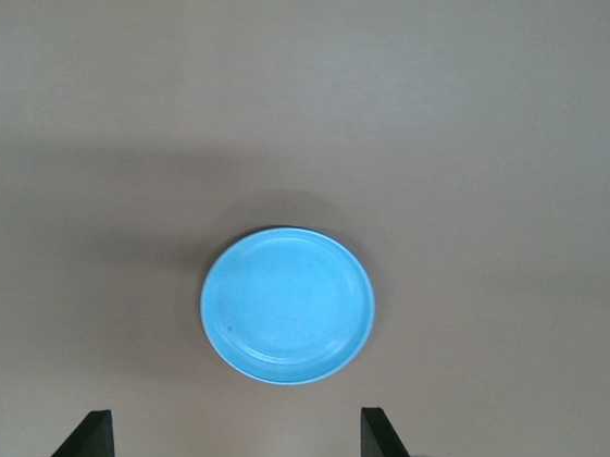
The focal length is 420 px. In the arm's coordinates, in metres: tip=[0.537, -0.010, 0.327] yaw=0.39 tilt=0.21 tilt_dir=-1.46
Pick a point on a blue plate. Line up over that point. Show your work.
Blue plate: at (289, 307)
Spot straight below the gripper: (267, 229)
Offset right in the image: about 0.025 m
Offset up in the image: about -0.100 m
Image right, in the arm's axes = (cos(yaw), sin(yaw)) = (cos(0.39), sin(0.39)) = (0.925, 0.380)
Image up, in the arm's axes = (-sin(yaw), cos(yaw)) = (-0.380, 0.925)
Move = offset right * image right + offset up * image up = 0.025 * (0.925, 0.380) + (-0.100) * (-0.380, 0.925) = (0.061, -0.083) m
New position = tip + move = (0.537, -0.010) + (0.061, -0.083) = (0.598, -0.093) m
Length of the move = sqrt(0.061^2 + (-0.083)^2) = 0.103 m
Lined up already (within 0.02 m)? 0.103 >= 0.02, so no
